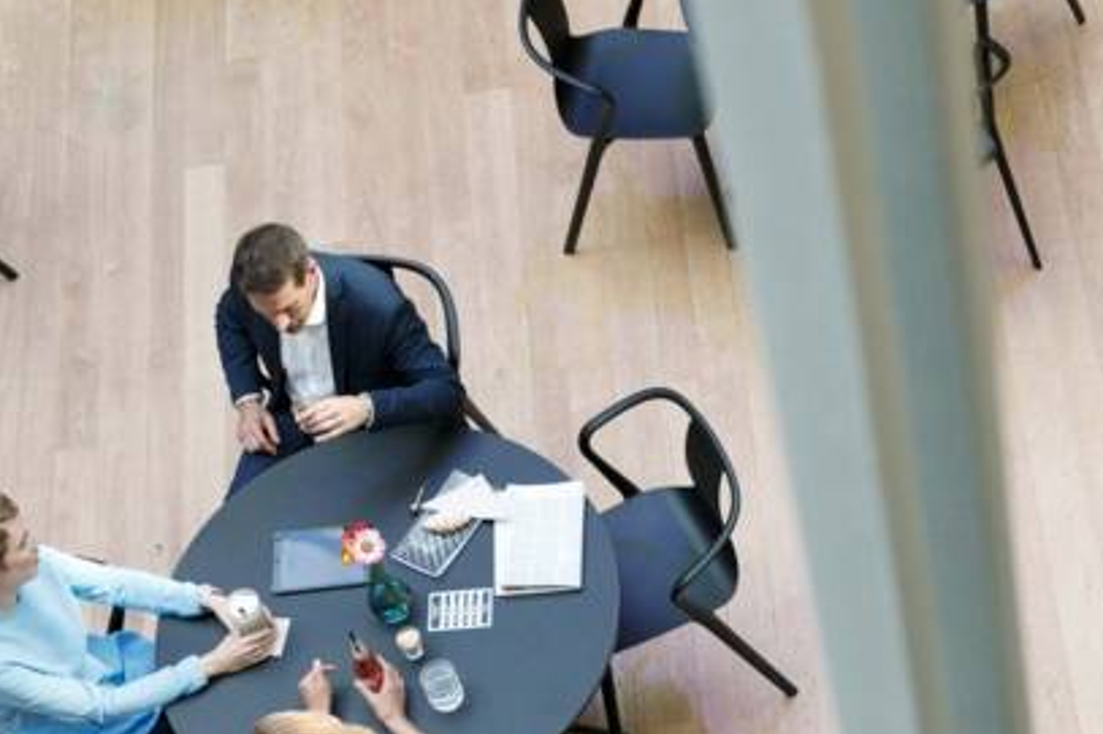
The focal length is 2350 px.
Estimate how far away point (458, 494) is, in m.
5.39
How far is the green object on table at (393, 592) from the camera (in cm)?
519.1
